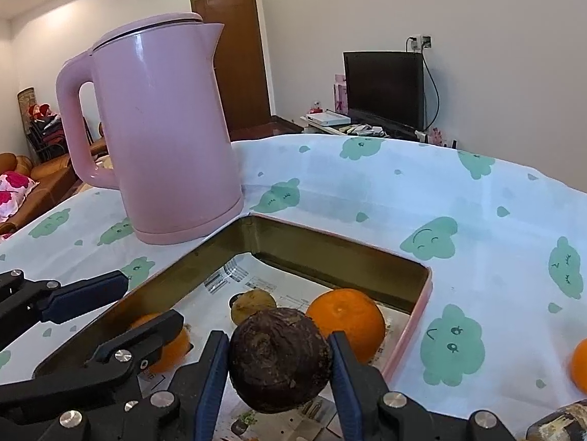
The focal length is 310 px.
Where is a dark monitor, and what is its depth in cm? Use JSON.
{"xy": [386, 83], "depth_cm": 154.5}
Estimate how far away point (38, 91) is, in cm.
285.4
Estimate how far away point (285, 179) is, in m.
0.360
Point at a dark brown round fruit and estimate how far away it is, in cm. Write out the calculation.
Pixel: (281, 359)
Edge pixels: (249, 317), (306, 403)
Size in the image = √((306 - 249)² + (403 - 317)²) = 103 px
Real size ≈ 3.8 cm
Depth = focal length · real size / size in the image = 310 · 3.8 / 103 = 11.4 cm
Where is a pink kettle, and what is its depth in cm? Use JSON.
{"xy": [151, 71], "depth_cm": 22.4}
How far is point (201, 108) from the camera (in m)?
0.267
